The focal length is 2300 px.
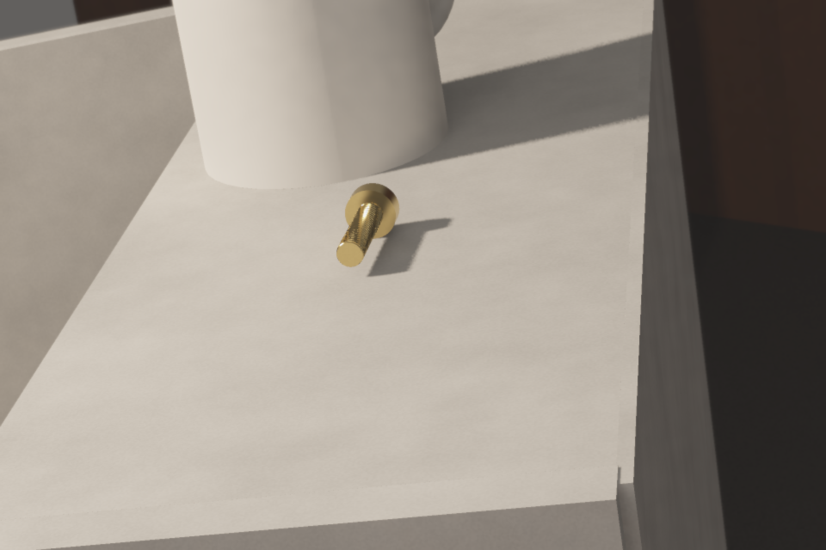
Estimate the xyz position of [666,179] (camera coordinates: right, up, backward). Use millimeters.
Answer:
(91, 35, -831)

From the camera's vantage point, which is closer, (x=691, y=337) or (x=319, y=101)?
(x=319, y=101)

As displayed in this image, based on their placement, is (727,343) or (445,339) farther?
(727,343)

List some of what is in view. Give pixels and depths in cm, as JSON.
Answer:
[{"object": "bolt", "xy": [366, 221], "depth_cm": 66.0}]

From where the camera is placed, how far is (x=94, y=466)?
55.6 centimetres

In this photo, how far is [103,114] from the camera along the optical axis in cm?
99.2

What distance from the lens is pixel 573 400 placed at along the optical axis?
1.800ft

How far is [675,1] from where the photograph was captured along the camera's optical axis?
4.756m

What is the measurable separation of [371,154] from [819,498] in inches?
118.13

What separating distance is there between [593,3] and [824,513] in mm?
2793

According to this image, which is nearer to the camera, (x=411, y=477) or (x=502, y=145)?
(x=411, y=477)

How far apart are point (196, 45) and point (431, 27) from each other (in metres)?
0.078

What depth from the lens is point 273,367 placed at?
0.597 meters

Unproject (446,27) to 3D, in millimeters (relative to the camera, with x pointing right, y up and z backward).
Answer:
(13, 96, -892)

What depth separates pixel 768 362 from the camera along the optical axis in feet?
13.614

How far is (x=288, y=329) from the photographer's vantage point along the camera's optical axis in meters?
0.620

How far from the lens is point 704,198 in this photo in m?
4.898

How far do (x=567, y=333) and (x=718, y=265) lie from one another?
13.395ft
